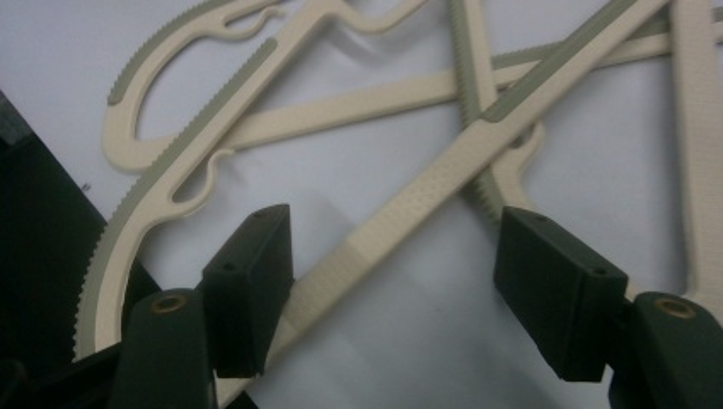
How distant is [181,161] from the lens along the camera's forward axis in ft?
0.411

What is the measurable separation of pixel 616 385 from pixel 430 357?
0.160 ft

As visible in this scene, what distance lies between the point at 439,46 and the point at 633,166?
0.250 feet

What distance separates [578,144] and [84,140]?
174 mm

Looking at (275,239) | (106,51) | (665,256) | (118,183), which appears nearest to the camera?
(275,239)

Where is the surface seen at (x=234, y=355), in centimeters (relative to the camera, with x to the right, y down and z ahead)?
(-2.2, 2.7, 6.5)

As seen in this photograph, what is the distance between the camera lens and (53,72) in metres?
0.149

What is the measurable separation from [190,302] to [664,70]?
0.521 ft

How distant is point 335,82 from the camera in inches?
5.34

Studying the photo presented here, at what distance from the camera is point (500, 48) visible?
0.134 m

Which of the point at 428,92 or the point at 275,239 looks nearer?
the point at 275,239

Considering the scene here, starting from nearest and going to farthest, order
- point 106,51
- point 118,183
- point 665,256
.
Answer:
point 665,256 → point 118,183 → point 106,51

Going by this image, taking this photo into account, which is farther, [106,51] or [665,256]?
[106,51]

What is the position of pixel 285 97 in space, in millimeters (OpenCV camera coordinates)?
(-27, -39, 135)

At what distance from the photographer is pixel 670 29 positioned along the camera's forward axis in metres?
0.126

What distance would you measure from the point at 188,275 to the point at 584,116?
138mm

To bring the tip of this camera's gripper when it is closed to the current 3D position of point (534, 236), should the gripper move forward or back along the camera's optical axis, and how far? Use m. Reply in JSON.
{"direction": "back", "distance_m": 0.039}

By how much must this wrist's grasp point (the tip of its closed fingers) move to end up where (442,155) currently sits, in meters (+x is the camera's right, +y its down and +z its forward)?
(0.015, -0.021, -0.004)

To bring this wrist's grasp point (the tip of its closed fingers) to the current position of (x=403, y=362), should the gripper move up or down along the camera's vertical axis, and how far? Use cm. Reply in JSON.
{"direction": "down", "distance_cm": 3.7}

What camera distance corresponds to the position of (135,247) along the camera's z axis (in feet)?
0.384

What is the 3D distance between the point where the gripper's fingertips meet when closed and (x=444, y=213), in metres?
0.018

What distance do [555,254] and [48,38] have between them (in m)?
0.206

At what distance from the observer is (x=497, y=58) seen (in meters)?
0.131

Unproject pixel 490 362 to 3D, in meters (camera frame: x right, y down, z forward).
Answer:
(0.035, 0.043, 0.100)

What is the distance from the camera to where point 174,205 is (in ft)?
0.396

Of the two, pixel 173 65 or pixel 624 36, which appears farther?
pixel 173 65

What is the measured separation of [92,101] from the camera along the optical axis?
0.143 meters
